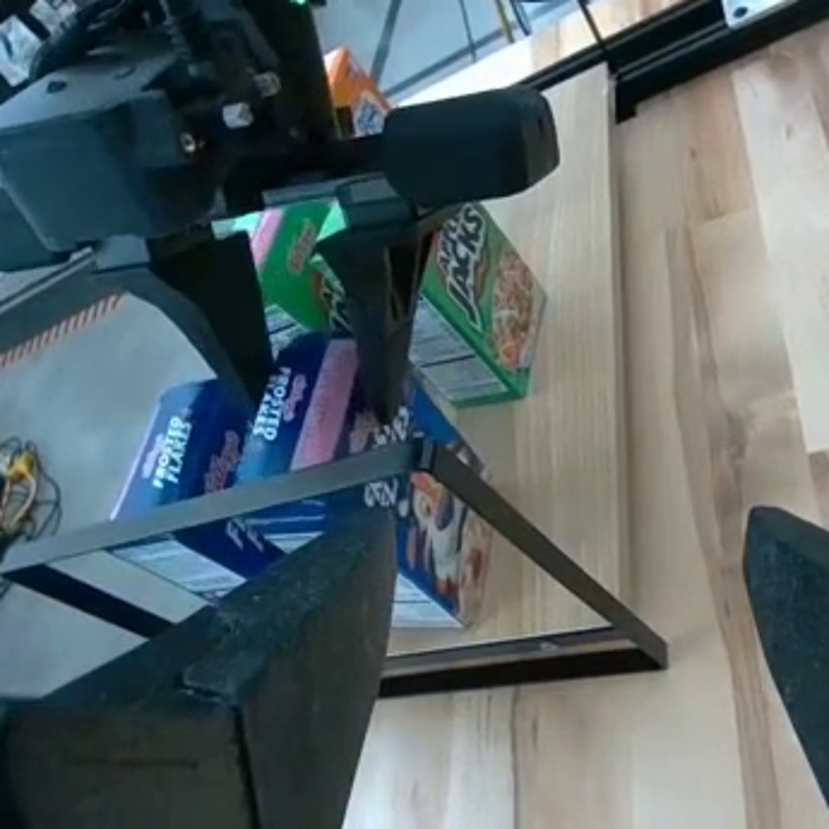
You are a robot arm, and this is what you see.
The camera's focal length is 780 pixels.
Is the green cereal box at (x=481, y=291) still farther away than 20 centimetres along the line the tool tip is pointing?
Yep.
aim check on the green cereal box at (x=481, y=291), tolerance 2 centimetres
Nope.
